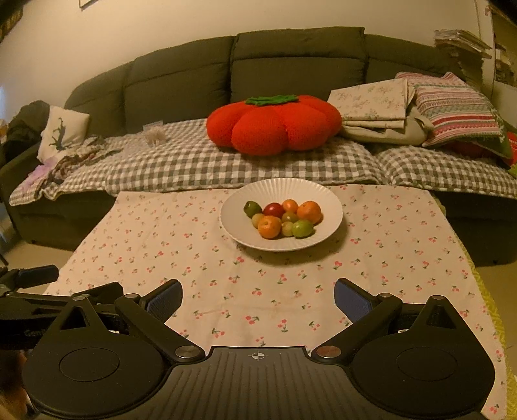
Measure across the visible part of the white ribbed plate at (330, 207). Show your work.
Actual span ≈ 20.7 cm
Edges: (219, 215), (343, 215)
Span in the image = 343 - 219 = 124 px
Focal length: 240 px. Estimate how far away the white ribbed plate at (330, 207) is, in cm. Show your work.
Depth = focal length × actual span / span in the image = 240 × 20.7 / 124 = 40.1 cm
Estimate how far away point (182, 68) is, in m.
0.91
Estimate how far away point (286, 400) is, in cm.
4.1
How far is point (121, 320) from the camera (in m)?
0.07
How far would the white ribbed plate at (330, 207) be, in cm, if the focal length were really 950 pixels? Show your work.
Depth = focal length × actual span / span in the image = 950 × 20.7 / 124 = 158.6 cm
